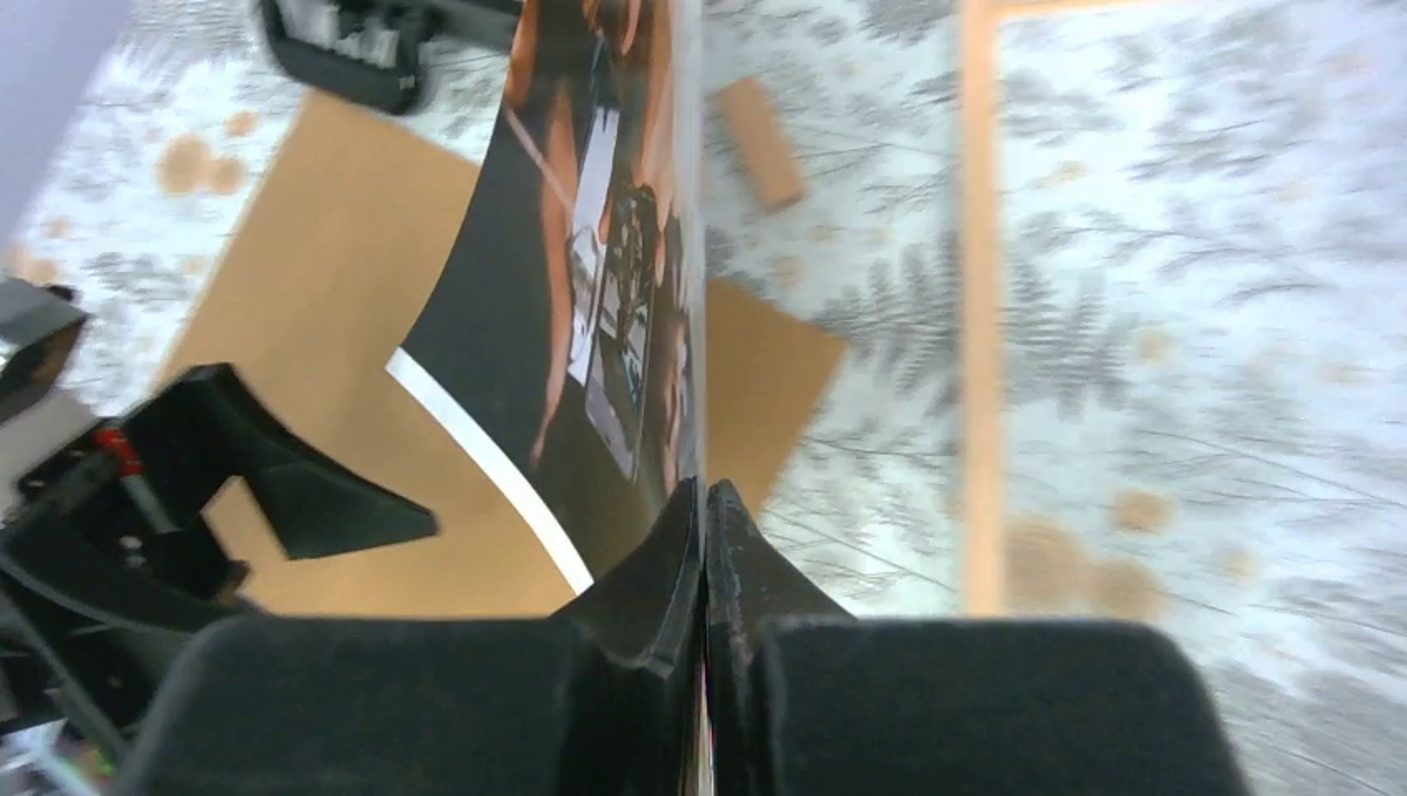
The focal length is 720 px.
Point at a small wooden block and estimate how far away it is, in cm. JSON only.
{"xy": [769, 158], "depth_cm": 38.9}
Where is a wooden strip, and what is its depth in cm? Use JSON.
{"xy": [984, 352], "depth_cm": 36.1}
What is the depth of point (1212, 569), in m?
0.33
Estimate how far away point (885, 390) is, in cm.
37.1
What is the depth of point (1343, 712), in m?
0.31
